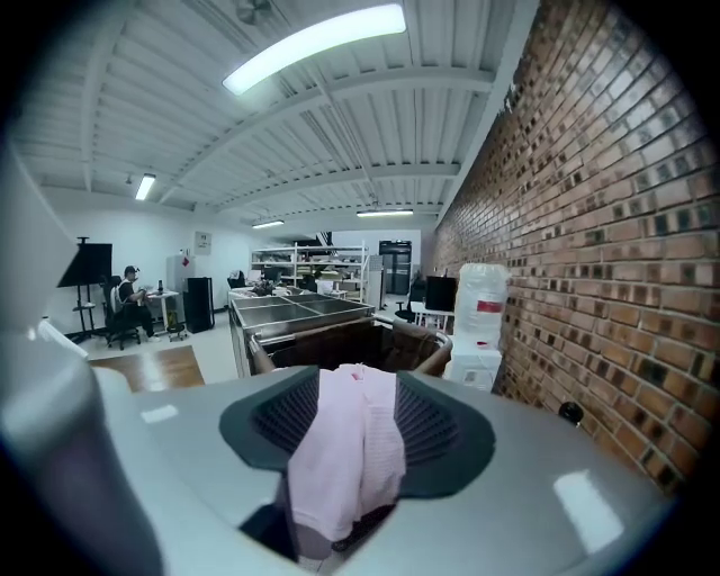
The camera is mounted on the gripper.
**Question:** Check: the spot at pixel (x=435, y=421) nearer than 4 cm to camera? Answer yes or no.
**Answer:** No.

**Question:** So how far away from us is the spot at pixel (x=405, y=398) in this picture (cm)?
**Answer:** Approx. 8.6 cm.

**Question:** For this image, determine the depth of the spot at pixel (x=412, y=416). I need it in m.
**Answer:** Approx. 0.079 m.

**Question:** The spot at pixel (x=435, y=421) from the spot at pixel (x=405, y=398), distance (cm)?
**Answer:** Approx. 2.6 cm.

